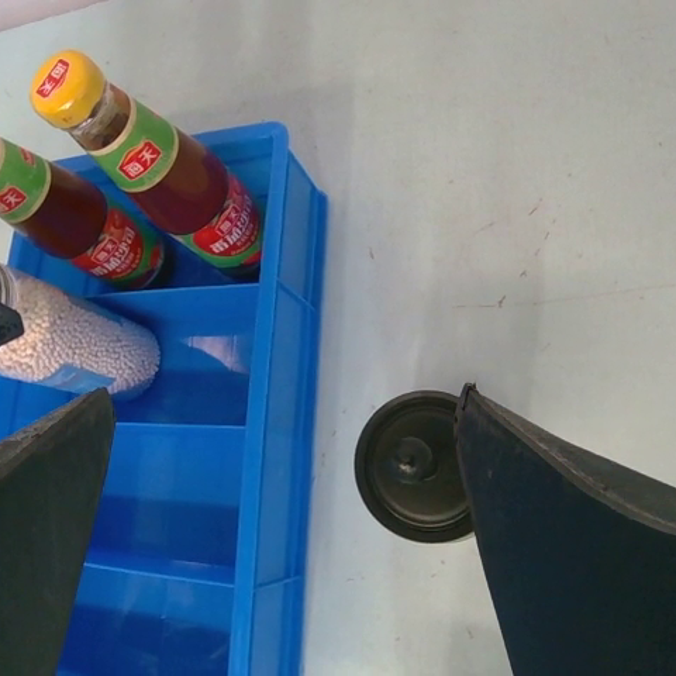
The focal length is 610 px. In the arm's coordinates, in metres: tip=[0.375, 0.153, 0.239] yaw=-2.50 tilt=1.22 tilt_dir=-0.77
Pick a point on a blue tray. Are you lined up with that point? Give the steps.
Blue tray: at (189, 597)
Spot straight below the gripper: (394, 453)
Gap right in the picture ≈ -0.159 m
Gap up in the picture ≈ -0.073 m
Picture right, in the arm's axes = (cos(yaw), sin(yaw)) = (cos(-2.50), sin(-2.50)) = (-0.801, -0.598)
Picture up, in the arm's axes = (-sin(yaw), cos(yaw)) = (0.598, -0.801)
Move = gap right × picture right + gap up × picture up = -0.159 × (-0.801, -0.598) + (-0.073) × (0.598, -0.801) = (0.084, 0.154) m
Target = tip + move = (0.375, 0.153) + (0.084, 0.154) = (0.459, 0.307) m
Length of the move = √(0.084² + 0.154²) = 0.175 m
Lined up (within 0.02 m)? 0.175 ≥ 0.02, so no
